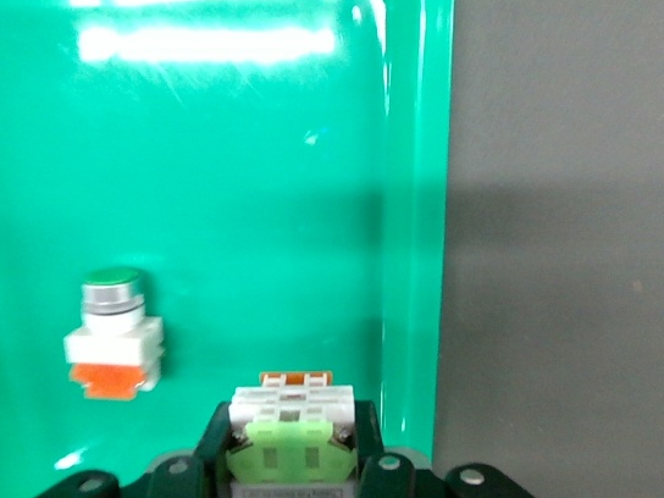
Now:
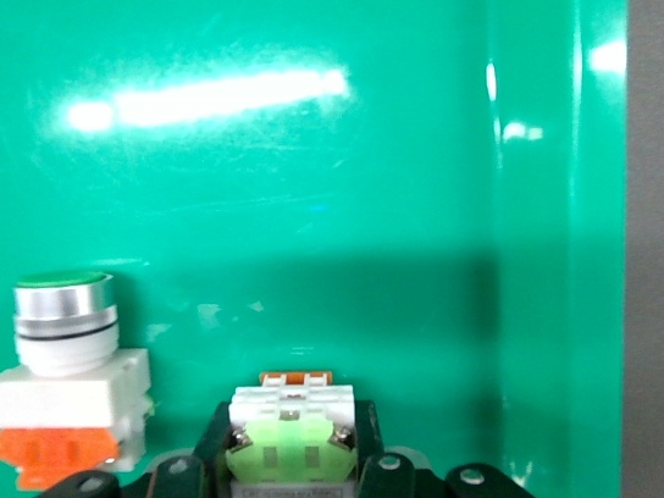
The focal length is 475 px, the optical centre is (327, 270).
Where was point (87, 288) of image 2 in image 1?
[125, 286]
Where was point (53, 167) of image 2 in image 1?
[100, 202]
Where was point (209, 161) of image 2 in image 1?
[200, 205]
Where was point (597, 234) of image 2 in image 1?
[428, 277]
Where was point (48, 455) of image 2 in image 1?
[103, 379]
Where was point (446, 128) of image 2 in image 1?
[353, 194]
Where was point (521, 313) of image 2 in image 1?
[392, 313]
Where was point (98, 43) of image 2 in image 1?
[129, 125]
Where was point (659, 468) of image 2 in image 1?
[481, 408]
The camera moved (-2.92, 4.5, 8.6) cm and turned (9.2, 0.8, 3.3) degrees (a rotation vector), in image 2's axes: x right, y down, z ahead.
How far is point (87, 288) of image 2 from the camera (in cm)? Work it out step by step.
In image 1: (125, 286)
Lens distortion: small
Corrected for the turn = (125, 286) rotated by (-9.2, -0.8, -3.3) degrees = (116, 376)
Shift in y = 376 − 288 = 88 px
Pixels from centre = 376 − 270 = 106 px
Depth = (focal length × move down − pixels from centre × move ahead) / shift = (475 × 4.5 − 106 × 8.6) / 88 = (2137.5 − 911.6) / 88 = 1225.9 / 88 = 13.9 cm
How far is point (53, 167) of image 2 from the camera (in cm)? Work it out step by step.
In image 1: (100, 202)
Lens distortion: small
Corrected for the turn = (100, 202) rotated by (-9.2, -0.8, -3.3) degrees = (92, 292)
Shift in y = 292 − 167 = 125 px
Pixels from centre = 292 − 270 = 22 px
Depth = (focal length × move down − pixels from centre × move ahead) / shift = (475 × 4.5 − 22 × 8.6) / 125 = (2137.5 − 189.2) / 125 = 1948.3 / 125 = 15.6 cm
